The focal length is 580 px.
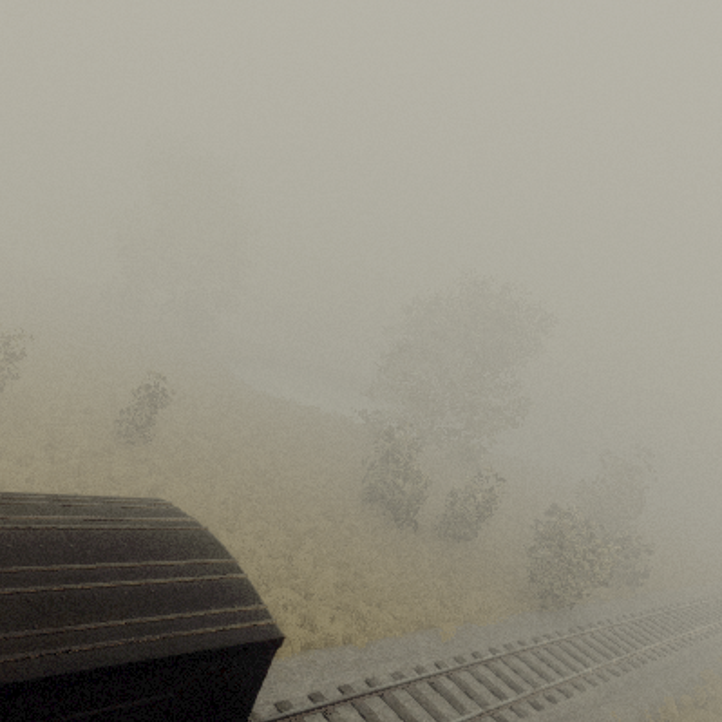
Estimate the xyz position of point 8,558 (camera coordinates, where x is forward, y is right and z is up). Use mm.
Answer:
(5571, -3718, -2079)

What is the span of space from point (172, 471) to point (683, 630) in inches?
1042

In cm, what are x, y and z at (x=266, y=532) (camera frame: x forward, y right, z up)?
(2138, -364, -666)

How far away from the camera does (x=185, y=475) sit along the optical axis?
24.9 meters

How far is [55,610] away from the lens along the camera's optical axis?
5237 mm

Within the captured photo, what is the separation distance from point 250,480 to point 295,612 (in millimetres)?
10262

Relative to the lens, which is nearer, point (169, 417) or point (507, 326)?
point (169, 417)

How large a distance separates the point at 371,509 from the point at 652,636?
46.2 feet

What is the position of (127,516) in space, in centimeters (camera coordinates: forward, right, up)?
(761, -326, -218)

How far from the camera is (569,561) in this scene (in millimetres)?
25203

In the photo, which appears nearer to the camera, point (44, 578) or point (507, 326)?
point (44, 578)

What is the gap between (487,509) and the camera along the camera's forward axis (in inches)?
1075

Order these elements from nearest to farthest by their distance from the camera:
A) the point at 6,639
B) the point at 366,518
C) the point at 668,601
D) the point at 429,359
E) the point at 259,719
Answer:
the point at 6,639
the point at 259,719
the point at 366,518
the point at 668,601
the point at 429,359

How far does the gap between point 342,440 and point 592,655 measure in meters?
23.7

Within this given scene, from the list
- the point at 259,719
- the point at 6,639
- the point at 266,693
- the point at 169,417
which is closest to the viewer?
the point at 6,639

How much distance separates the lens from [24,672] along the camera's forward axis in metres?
4.51

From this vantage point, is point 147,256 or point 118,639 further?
point 147,256
